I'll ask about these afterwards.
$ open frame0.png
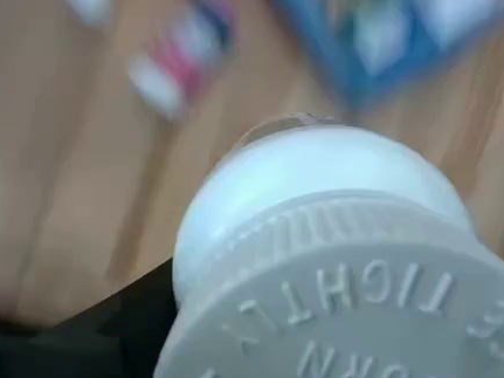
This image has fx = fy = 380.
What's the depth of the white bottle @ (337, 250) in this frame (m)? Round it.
Approximately 0.05m

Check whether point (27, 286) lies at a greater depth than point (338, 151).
Yes

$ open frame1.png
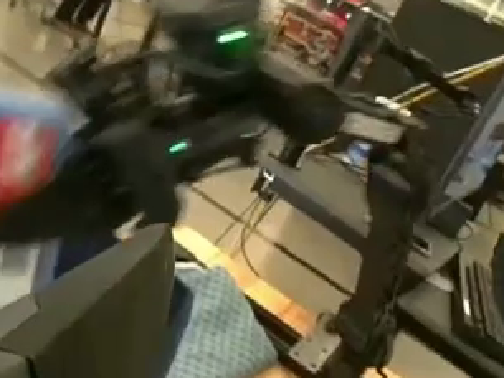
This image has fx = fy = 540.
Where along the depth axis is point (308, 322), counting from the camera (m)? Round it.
Approximately 1.02m

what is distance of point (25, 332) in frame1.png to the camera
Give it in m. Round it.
Approximately 0.07m

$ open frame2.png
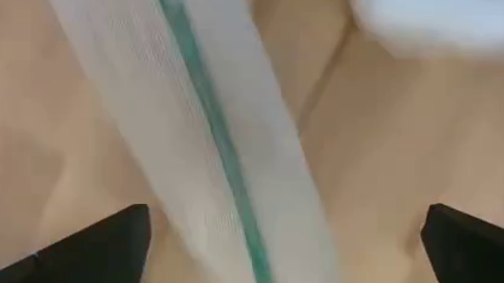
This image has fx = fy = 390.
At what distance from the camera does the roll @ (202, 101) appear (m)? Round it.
Approximately 0.18m

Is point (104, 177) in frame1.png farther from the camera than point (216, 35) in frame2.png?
Yes

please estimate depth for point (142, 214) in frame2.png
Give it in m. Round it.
Approximately 0.10m

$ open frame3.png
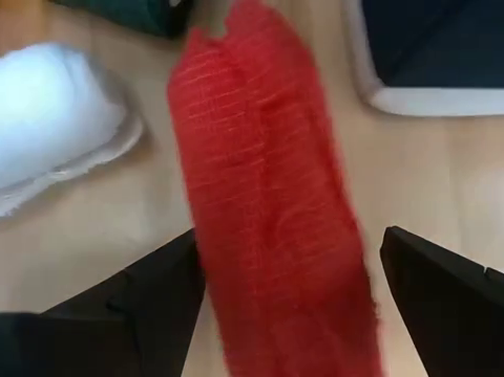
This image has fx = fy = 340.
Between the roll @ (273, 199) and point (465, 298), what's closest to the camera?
Point (465, 298)

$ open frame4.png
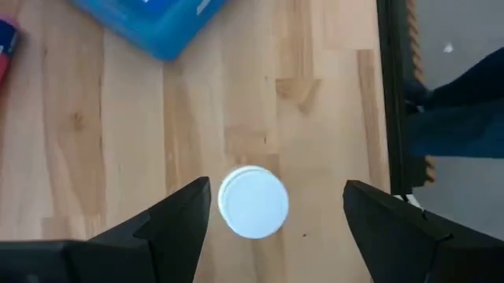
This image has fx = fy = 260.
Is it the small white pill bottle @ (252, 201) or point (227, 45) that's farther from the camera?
Point (227, 45)

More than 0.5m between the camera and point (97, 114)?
No

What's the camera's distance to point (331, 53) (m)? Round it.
Approximately 0.25m

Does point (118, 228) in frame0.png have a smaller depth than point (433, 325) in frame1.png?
Yes

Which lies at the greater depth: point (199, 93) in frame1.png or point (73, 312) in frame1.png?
Point (199, 93) in frame1.png

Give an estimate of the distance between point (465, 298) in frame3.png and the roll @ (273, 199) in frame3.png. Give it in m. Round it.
Approximately 0.05m

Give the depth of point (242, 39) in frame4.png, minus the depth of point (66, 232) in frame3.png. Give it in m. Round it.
0.12m

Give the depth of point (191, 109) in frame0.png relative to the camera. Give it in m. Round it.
Approximately 0.30m

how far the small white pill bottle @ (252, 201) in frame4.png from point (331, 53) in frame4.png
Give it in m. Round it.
Approximately 0.17m

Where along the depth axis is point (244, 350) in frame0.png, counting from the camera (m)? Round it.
Approximately 0.05m

